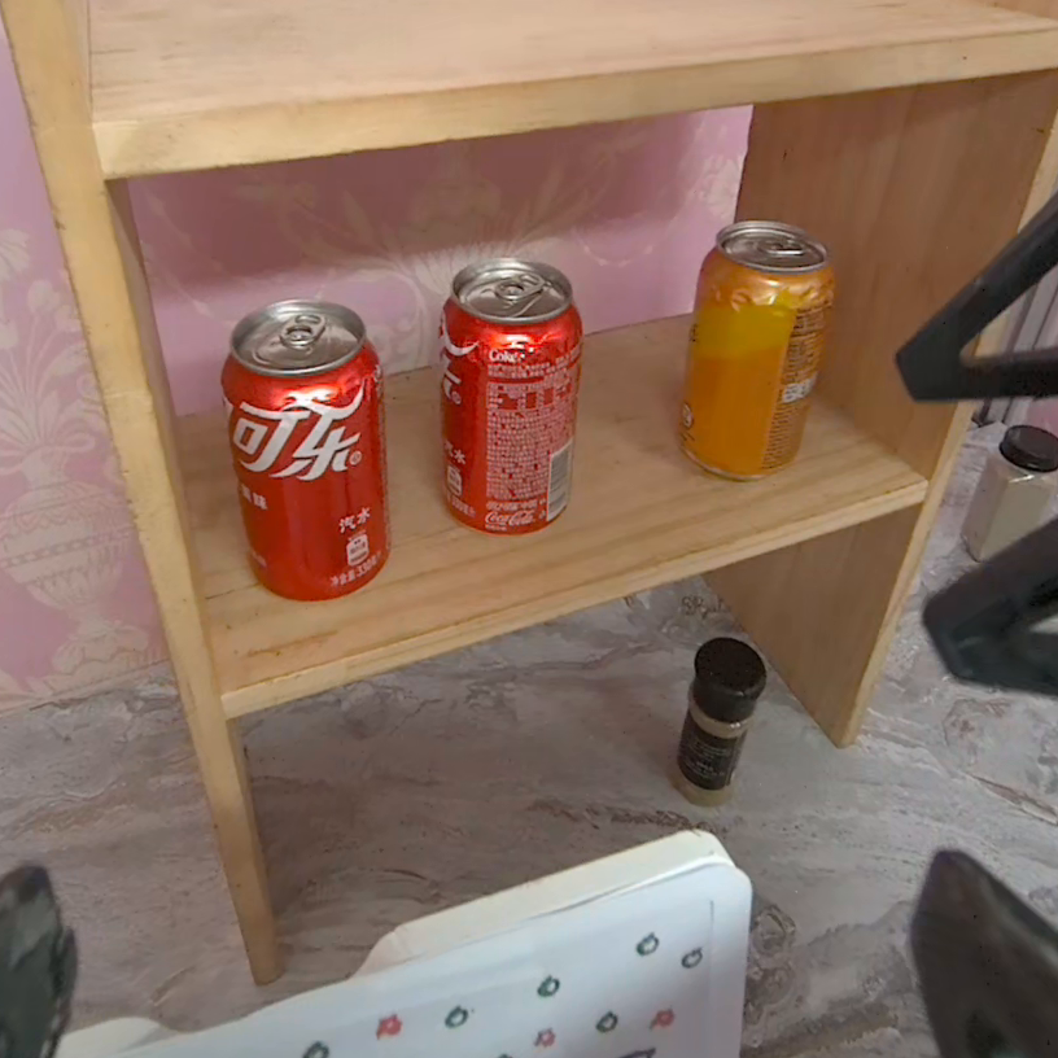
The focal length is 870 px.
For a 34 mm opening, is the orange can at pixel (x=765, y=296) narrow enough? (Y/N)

N

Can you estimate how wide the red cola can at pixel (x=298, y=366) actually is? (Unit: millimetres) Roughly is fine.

59 mm

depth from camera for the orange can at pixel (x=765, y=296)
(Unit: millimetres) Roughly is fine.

403 mm

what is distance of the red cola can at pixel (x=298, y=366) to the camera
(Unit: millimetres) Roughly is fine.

331 mm

